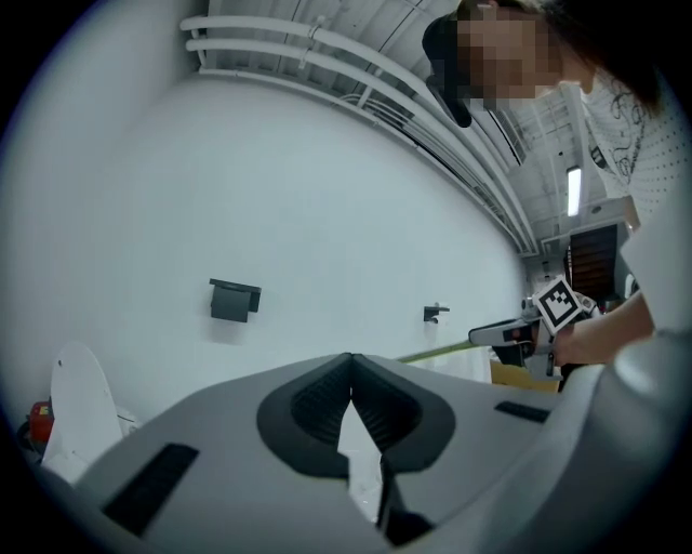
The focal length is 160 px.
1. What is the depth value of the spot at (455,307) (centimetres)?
117.4 centimetres
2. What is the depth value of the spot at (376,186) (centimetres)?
96.1 centimetres
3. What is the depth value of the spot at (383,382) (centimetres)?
7.5 centimetres
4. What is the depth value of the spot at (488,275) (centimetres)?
160.6 centimetres
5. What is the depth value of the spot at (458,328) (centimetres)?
117.1 centimetres
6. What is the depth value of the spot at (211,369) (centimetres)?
47.5 centimetres
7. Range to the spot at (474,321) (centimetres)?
131.3 centimetres
